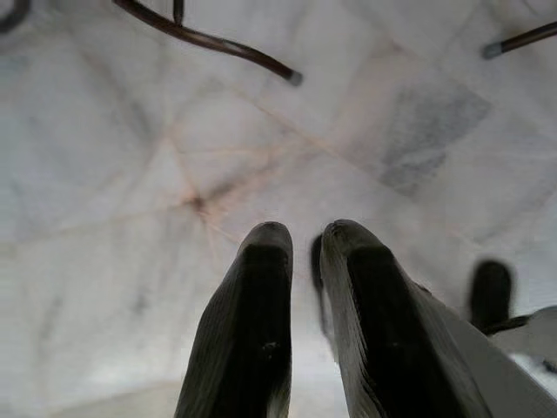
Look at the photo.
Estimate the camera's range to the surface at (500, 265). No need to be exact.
Roughly 67cm.
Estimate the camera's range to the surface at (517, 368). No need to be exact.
Roughly 7cm.
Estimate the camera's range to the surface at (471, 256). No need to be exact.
Roughly 67cm.
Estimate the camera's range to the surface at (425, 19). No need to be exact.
Roughly 75cm.
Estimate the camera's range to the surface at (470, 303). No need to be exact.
Roughly 66cm.
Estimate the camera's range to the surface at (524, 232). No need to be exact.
Roughly 67cm.
